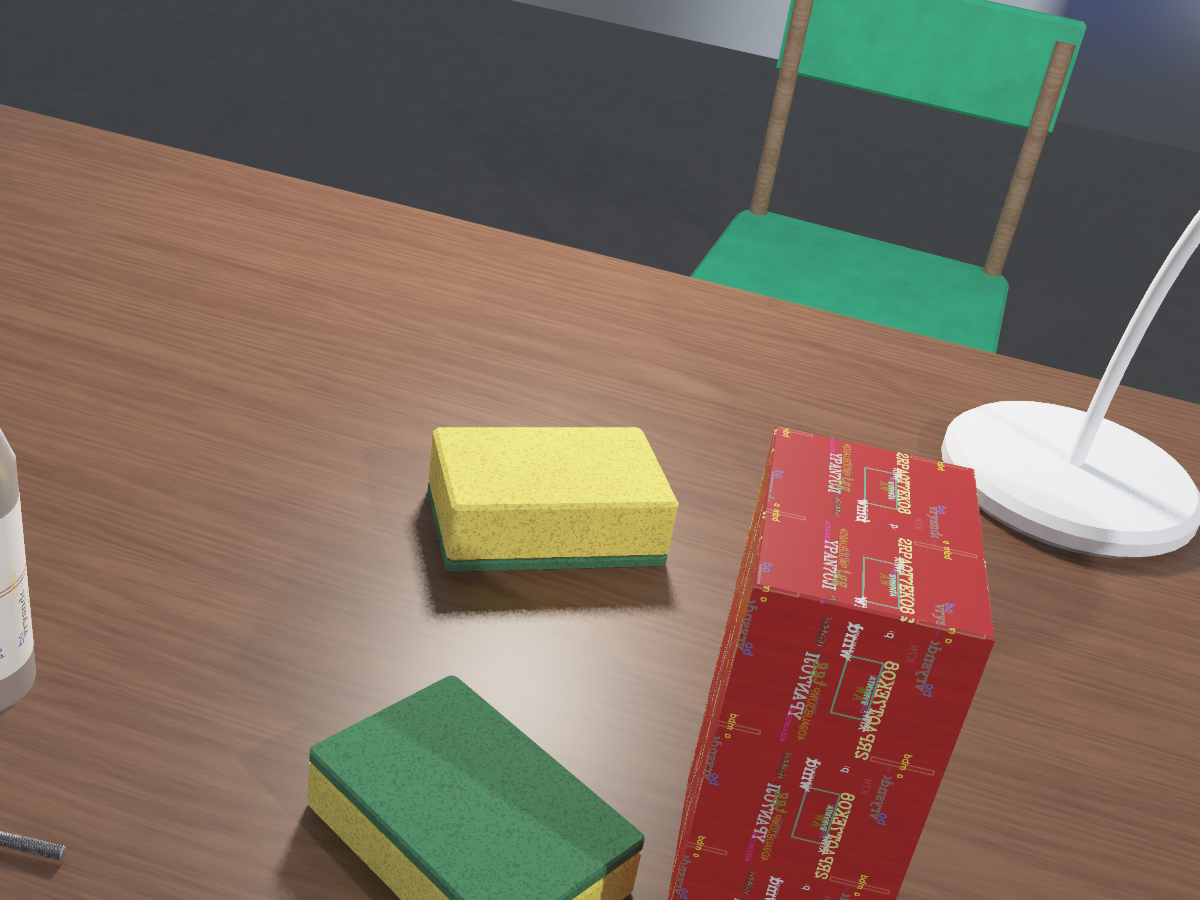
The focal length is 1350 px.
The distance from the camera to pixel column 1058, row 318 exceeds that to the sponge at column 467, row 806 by 271.2 centimeters.
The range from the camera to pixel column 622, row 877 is 47.4 centimeters.
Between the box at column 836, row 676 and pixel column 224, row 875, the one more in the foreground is the box at column 836, row 676.
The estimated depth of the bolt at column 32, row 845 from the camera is 46.2 centimeters.
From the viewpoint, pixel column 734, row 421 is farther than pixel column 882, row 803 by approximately 38.5 centimeters.
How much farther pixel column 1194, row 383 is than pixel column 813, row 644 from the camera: 259.9 centimeters.
